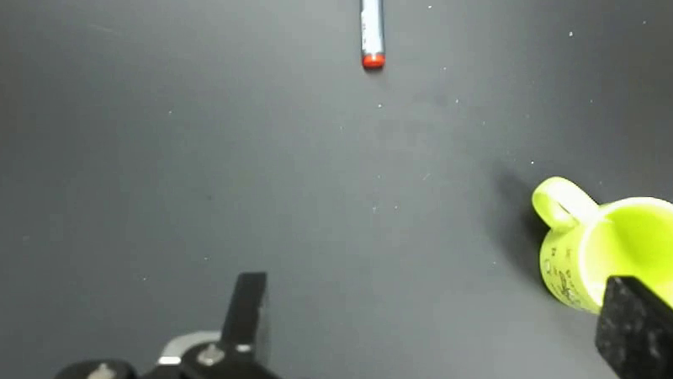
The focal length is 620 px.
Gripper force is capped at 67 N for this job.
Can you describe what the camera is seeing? A dark, speckled surface with a yellow-green mug on its side at the right, a red-tipped marker at the top, and black gripper fingers along the bottom.
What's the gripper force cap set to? 67 N
is the camera less than 30cm away from the marker at 372,2 Nope
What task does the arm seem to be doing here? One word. Grasping
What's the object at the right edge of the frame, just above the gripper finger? A yellow-green mug
